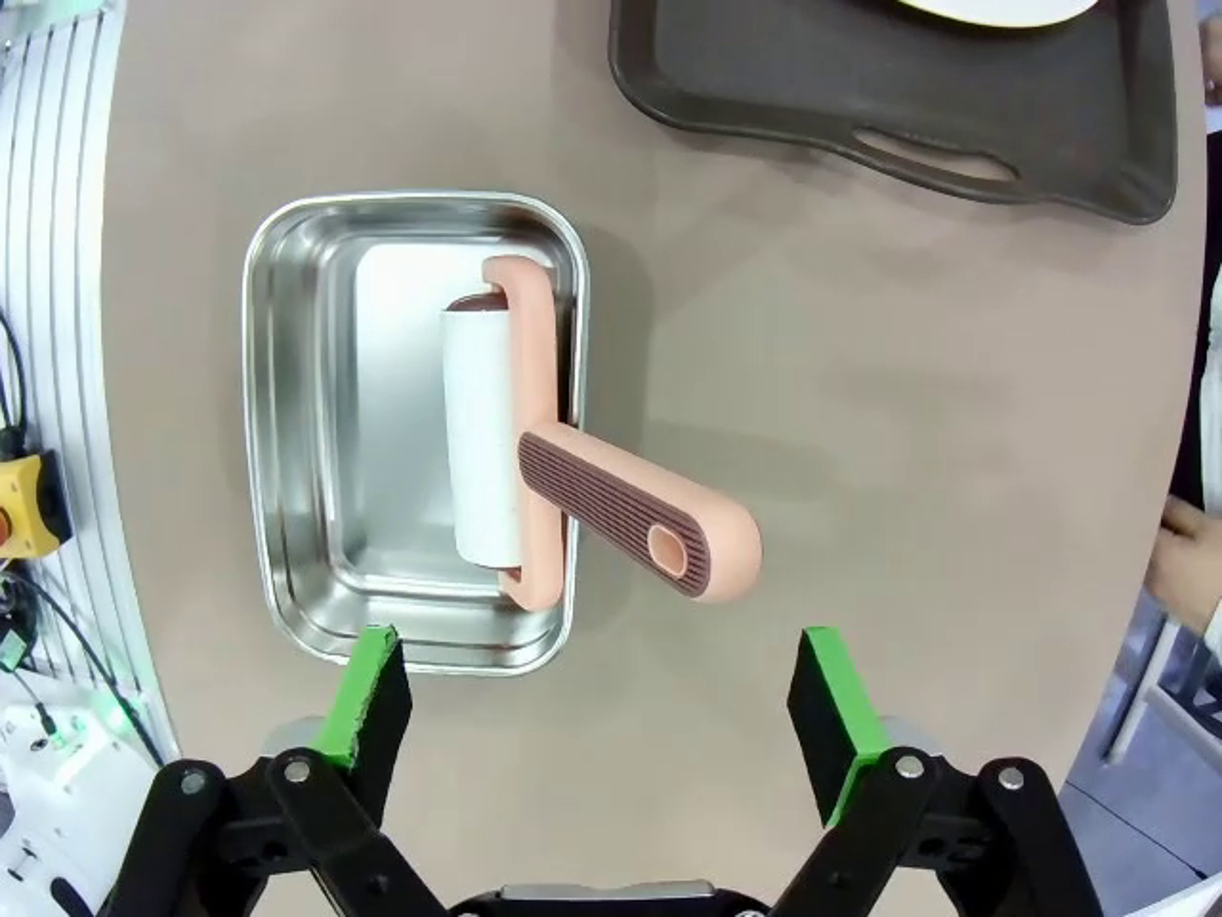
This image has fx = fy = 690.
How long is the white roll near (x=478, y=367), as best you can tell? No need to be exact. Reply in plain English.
Along its longest axis, the white roll near (x=478, y=367) measures 10 centimetres.
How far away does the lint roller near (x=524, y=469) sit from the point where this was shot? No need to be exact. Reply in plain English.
The lint roller near (x=524, y=469) lies at roughly 24 centimetres from the camera.
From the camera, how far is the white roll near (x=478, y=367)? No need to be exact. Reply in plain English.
The photo places the white roll near (x=478, y=367) at a depth of 24 centimetres.
